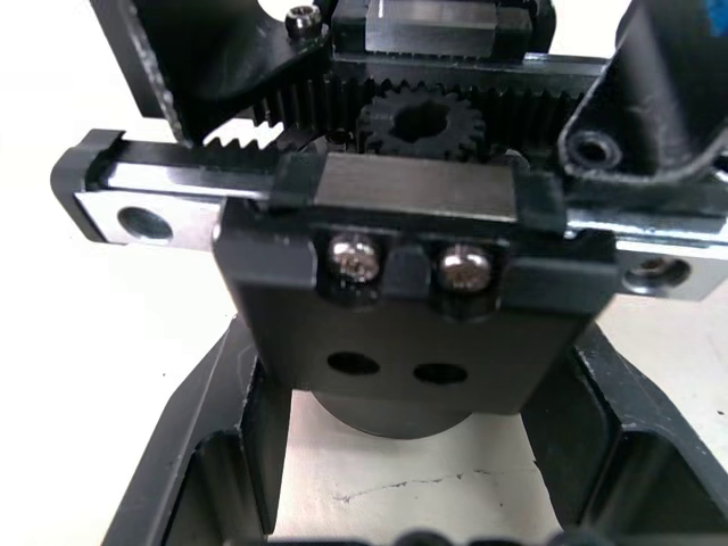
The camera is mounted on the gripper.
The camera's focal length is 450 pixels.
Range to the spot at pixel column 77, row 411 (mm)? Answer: 93 mm
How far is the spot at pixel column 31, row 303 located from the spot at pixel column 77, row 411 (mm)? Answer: 35 mm
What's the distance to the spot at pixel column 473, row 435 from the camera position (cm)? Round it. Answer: 9 cm
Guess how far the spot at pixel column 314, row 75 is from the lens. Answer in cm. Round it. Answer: 6 cm
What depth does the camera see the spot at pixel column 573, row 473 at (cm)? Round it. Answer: 7 cm
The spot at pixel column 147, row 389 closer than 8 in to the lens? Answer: Yes
